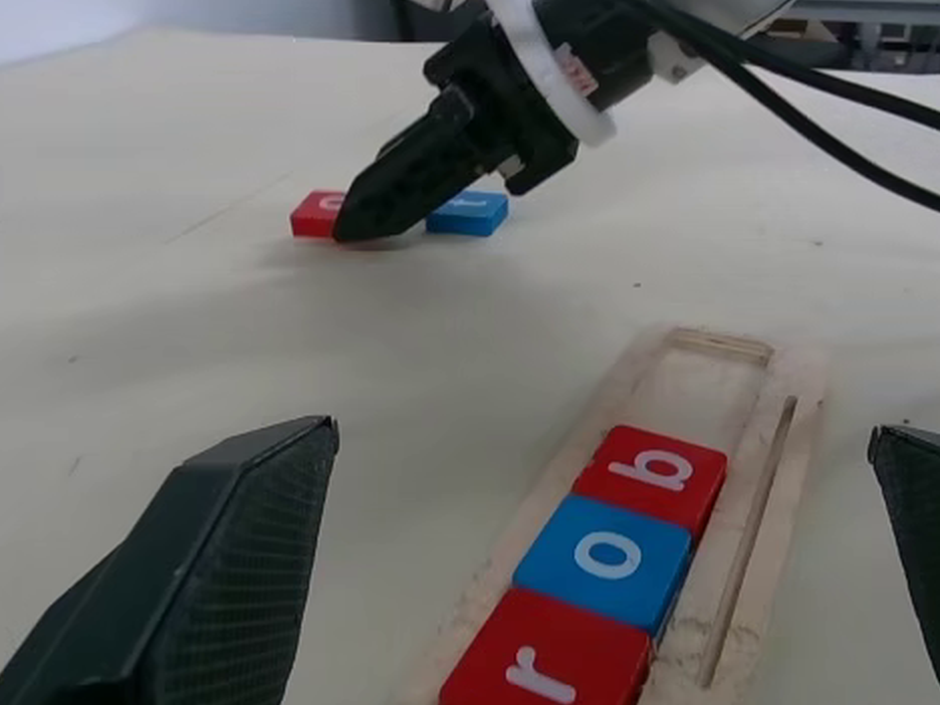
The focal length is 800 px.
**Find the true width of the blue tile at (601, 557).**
Maybe 3.4 centimeters.

